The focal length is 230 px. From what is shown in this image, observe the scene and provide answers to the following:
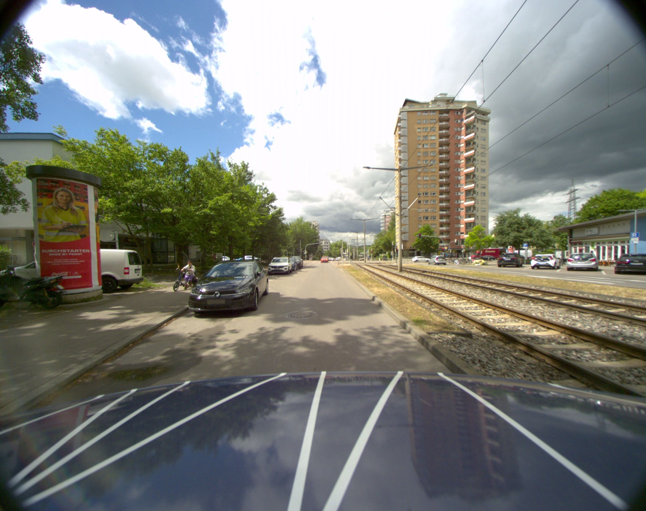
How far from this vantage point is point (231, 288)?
6053mm

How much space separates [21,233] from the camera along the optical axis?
17439 millimetres

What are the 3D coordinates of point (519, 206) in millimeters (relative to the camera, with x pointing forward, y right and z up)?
(37232, 31970, 8381)

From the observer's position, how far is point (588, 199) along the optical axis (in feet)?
151

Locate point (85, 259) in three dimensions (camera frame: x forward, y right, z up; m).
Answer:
(7.33, -7.72, -0.04)

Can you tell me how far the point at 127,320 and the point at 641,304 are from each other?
14408mm

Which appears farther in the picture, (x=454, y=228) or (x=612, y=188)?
(x=454, y=228)

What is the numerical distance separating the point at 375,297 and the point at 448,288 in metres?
5.15

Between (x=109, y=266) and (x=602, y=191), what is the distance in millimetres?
75404

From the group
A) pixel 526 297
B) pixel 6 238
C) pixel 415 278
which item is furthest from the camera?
pixel 6 238

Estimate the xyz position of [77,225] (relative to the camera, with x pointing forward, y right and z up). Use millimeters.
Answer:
(7151, -7766, 1012)

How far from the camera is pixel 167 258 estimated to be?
97.3 ft

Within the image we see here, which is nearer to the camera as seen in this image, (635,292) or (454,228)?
(635,292)

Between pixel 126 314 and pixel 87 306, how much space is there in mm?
2230

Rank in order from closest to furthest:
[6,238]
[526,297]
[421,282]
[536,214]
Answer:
[526,297] < [421,282] < [6,238] < [536,214]

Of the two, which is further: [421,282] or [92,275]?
[421,282]

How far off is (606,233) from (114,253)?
48284 mm

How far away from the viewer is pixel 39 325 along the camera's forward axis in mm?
5363

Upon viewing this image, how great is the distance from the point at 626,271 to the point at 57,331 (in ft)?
104

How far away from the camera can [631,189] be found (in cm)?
4412

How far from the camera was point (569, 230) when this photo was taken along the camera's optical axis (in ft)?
124

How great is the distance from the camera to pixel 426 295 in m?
9.53

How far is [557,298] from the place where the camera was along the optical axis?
327 inches
